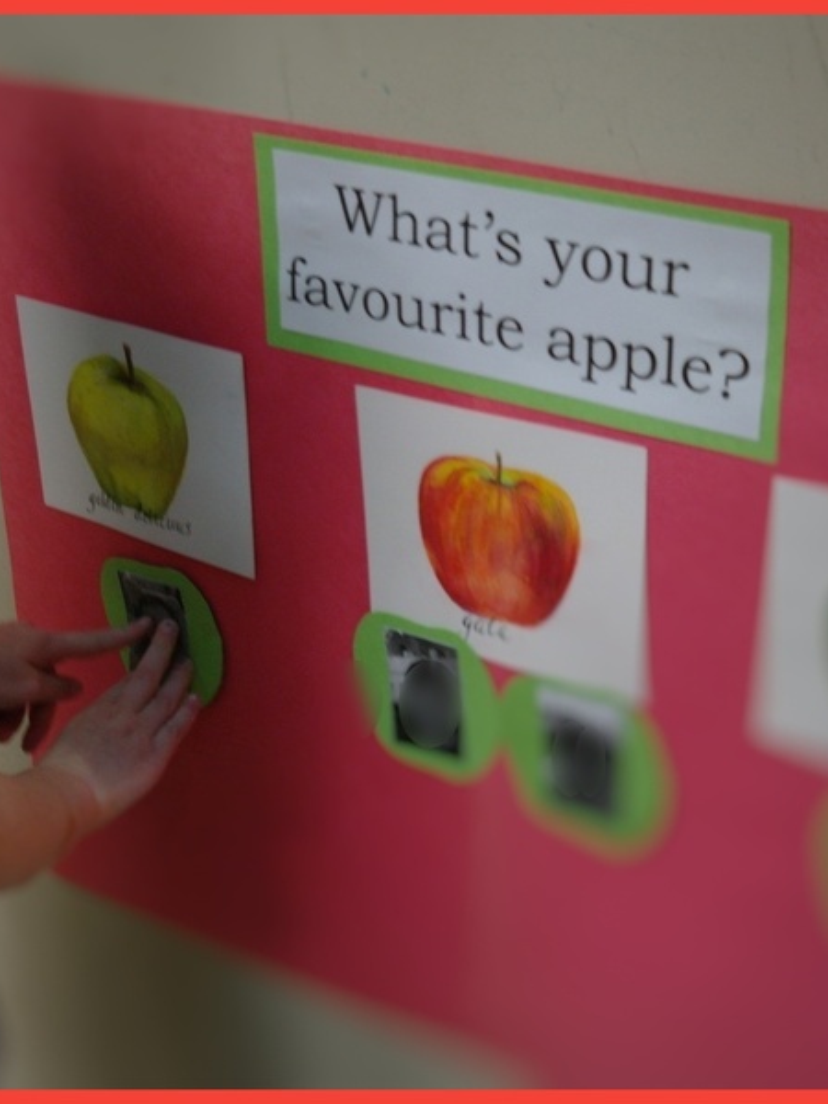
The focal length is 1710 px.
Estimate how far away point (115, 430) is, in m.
0.757
